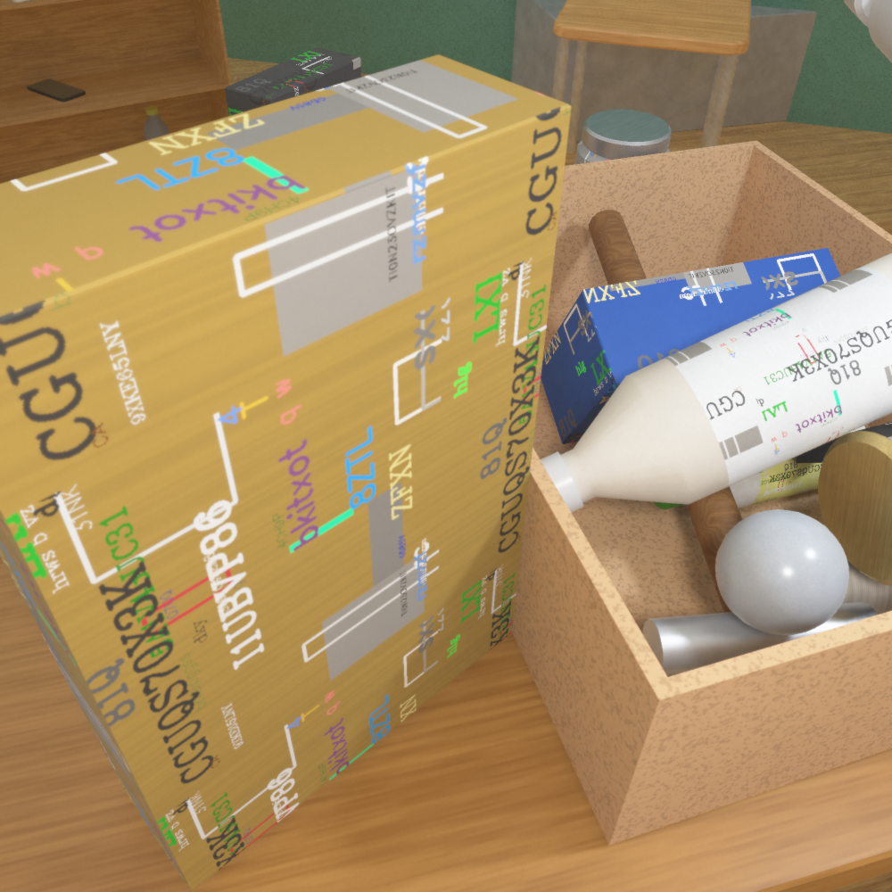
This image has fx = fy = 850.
How much is the distance from the bottle at (x=741, y=398) to the ball at (x=781, y=572)? -> 7.7 cm
Does the camera see pixel (x=566, y=237) at a greater distance than the bottle at (x=741, y=398)? -> yep
How far off is the ball at (x=781, y=572) from whoever took this picture? -> 36.1 cm
